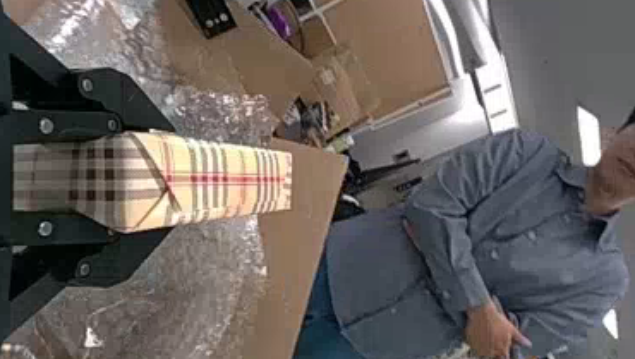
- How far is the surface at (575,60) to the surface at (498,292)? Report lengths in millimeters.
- 3202 millimeters.
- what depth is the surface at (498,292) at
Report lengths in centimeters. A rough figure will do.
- 79 centimeters.
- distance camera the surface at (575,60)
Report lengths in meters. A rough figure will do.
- 3.10 meters.
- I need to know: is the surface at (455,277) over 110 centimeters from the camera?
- No.
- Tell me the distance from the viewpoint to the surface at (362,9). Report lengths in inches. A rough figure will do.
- 125 inches.
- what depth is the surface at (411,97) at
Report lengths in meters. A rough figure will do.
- 3.65 meters.
